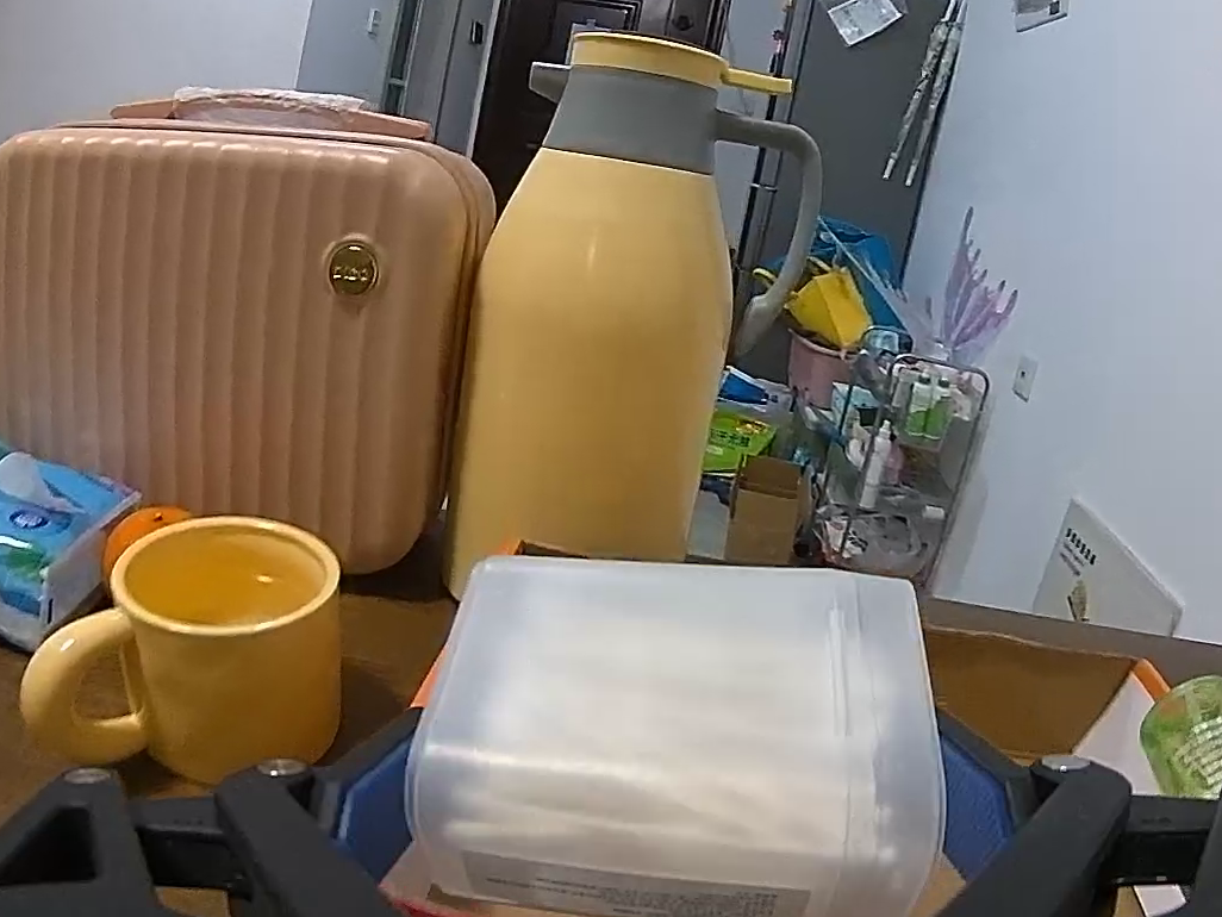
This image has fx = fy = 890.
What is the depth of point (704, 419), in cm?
47.6
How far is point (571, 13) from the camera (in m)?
4.073
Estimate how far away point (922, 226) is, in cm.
273.3
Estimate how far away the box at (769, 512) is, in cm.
216.5
